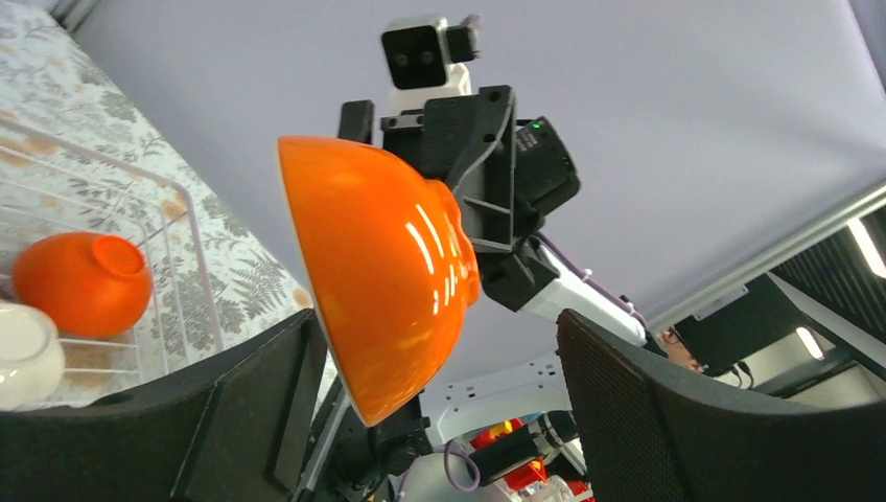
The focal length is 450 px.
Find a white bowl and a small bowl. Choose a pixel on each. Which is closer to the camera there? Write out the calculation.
White bowl: pixel (31, 355), depth ~ 33.2 cm
Small bowl: pixel (82, 276), depth ~ 39.6 cm
Compare the depths: 33.2 < 39.6
Closer to the camera: white bowl
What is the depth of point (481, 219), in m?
0.263
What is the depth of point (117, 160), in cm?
60.0
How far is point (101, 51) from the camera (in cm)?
73.7
